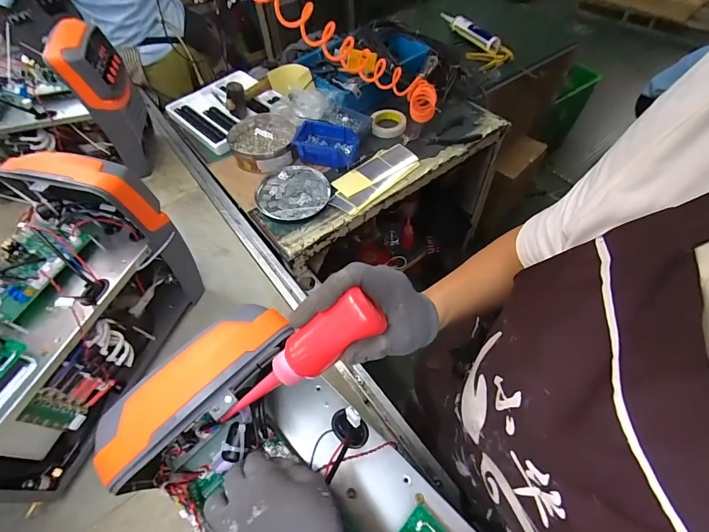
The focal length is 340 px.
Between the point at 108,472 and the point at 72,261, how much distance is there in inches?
14.77

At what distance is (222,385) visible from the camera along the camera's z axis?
0.31 m

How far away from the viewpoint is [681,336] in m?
0.17

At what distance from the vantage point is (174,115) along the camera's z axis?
1.08 m

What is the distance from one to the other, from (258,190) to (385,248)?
0.52 meters

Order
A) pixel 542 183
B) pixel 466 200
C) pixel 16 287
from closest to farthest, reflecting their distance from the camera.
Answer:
pixel 16 287 → pixel 466 200 → pixel 542 183

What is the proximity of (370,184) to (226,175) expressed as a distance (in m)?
0.40

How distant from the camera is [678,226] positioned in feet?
0.62

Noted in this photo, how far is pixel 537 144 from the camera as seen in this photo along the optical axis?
153.3 cm

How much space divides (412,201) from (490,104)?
74.1 centimetres

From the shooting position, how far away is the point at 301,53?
4.069 ft

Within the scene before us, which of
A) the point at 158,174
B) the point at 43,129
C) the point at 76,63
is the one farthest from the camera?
the point at 158,174

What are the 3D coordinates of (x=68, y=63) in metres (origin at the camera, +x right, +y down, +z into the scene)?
(-0.611, -0.433, 0.735)

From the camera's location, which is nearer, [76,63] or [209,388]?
[209,388]

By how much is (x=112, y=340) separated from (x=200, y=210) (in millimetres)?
443

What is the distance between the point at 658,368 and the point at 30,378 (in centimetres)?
66.8

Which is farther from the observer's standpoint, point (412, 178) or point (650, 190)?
point (412, 178)

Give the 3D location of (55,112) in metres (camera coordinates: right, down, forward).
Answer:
(-0.715, -0.367, 0.824)

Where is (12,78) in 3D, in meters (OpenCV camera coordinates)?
(-0.818, -0.450, 0.825)

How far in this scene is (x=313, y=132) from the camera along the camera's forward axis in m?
0.98

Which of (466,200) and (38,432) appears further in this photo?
(466,200)

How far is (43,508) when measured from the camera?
1.770ft

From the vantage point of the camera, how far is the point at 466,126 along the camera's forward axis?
105.8 centimetres
